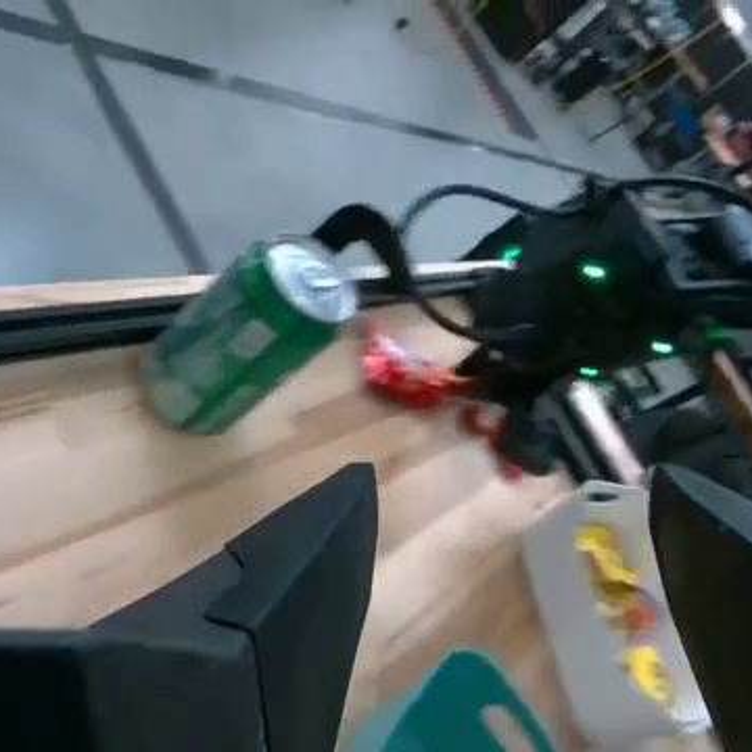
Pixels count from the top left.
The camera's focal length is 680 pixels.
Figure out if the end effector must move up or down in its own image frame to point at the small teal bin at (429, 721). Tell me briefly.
Move the hand down.
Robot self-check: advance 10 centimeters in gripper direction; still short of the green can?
Yep
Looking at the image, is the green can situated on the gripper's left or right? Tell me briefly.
My answer: left.
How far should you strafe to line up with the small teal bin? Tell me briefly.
2.8 centimeters to the left or so.
